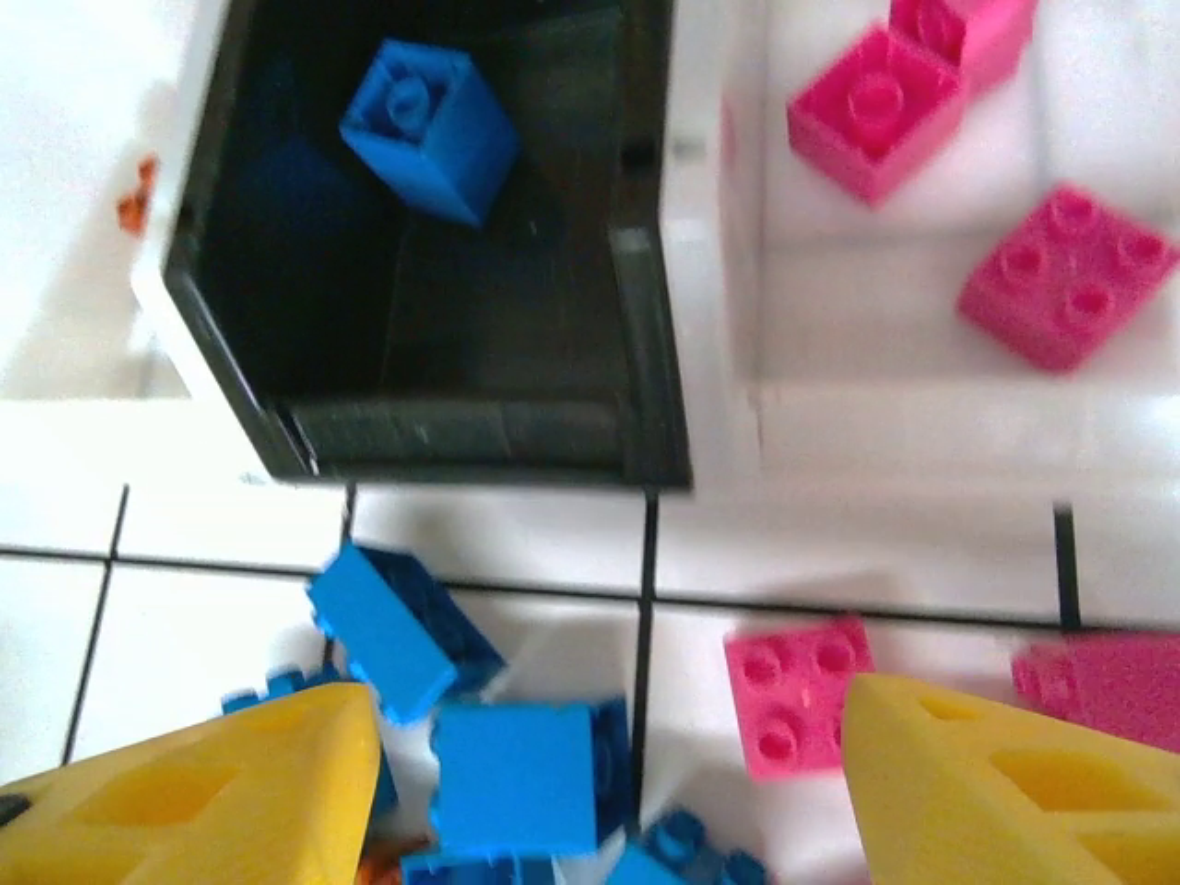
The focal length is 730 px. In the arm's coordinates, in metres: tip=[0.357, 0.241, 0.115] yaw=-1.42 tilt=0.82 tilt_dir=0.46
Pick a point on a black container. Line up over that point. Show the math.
Black container: at (382, 342)
Spot straight below the gripper: (729, 700)
Offset right in the image ≈ -0.102 m
Offset up in the image ≈ 0.112 m
Image right, in the arm's axes = (cos(yaw), sin(yaw)) = (cos(-1.42), sin(-1.42)) = (0.150, -0.989)
Image up, in the arm's axes = (-sin(yaw), cos(yaw)) = (0.989, 0.150)
Move = offset right × image right + offset up × image up = -0.102 × (0.150, -0.989) + 0.112 × (0.989, 0.150) = (0.095, 0.118) m
New position = tip + move = (0.357, 0.241) + (0.095, 0.118) = (0.452, 0.359) m
Length of the move = √(0.095² + 0.118²) = 0.151 m
Lined up before the move (within 0.02 m)? 0.151 ≥ 0.02, so no
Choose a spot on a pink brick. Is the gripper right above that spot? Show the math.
Pink brick: at (788, 677)
Spot straight below the gripper: (729, 700)
Offset right in the image ≈ 0.016 m
Offset up in the image ≈ 0.006 m
Image right, in the arm's axes = (cos(yaw), sin(yaw)) = (cos(-1.42), sin(-1.42)) = (0.150, -0.989)
Image up, in the arm's axes = (-sin(yaw), cos(yaw)) = (0.989, 0.150)
Move = offset right × image right + offset up × image up = 0.016 × (0.150, -0.989) + 0.006 × (0.989, 0.150) = (0.008, -0.015) m
New position = tip + move = (0.357, 0.241) + (0.008, -0.015) = (0.365, 0.226) m
Length of the move = √(0.008² + (-0.015)²) = 0.017 m
Lined up (within 0.02 m)? 0.017 < 0.02, so yes
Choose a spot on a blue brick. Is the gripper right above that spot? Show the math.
Blue brick: at (535, 775)
Spot straight below the gripper: (729, 700)
Offset right in the image ≈ -0.041 m
Offset up in the image ≈ -0.015 m
Image right, in the arm's axes = (cos(yaw), sin(yaw)) = (cos(-1.42), sin(-1.42)) = (0.150, -0.989)
Image up, in the arm's axes = (-sin(yaw), cos(yaw)) = (0.989, 0.150)
Move = offset right × image right + offset up × image up = -0.041 × (0.150, -0.989) + (-0.015) × (0.989, 0.150) = (-0.021, 0.038) m
New position = tip + move = (0.357, 0.241) + (-0.021, 0.038) = (0.336, 0.279) m
Length of the move = √((-0.021)² + 0.038²) = 0.043 m
Lined up (within 0.02 m)? 0.043 ≥ 0.02, so no
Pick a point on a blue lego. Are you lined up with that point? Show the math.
Blue lego: at (424, 120)
Spot straight below the gripper: (729, 700)
Offset right in the image ≈ -0.068 m
Offset up in the image ≈ 0.160 m
Image right, in the arm's axes = (cos(yaw), sin(yaw)) = (cos(-1.42), sin(-1.42)) = (0.150, -0.989)
Image up, in the arm's axes = (-sin(yaw), cos(yaw)) = (0.989, 0.150)
Move = offset right × image right + offset up × image up = -0.068 × (0.150, -0.989) + 0.160 × (0.989, 0.150) = (0.148, 0.091) m
New position = tip + move = (0.357, 0.241) + (0.148, 0.091) = (0.505, 0.332) m
Length of the move = √(0.148² + 0.091²) = 0.174 m
Lined up (within 0.02 m)? 0.174 ≥ 0.02, so no
